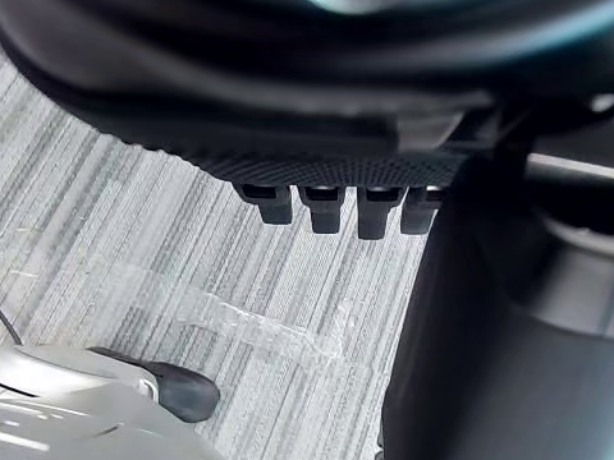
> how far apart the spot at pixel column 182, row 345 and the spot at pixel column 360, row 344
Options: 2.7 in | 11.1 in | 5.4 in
11.1 in
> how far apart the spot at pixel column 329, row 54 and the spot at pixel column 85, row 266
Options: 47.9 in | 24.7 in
24.7 in
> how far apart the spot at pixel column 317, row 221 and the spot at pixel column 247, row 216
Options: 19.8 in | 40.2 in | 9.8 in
19.8 in
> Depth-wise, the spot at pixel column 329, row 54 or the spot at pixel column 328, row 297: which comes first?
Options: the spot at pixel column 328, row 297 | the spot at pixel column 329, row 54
the spot at pixel column 329, row 54
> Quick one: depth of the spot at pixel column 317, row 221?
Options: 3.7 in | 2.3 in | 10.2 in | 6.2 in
6.2 in
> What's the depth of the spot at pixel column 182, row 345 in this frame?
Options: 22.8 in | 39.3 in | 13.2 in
22.8 in
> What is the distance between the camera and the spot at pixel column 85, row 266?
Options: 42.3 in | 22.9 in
22.9 in
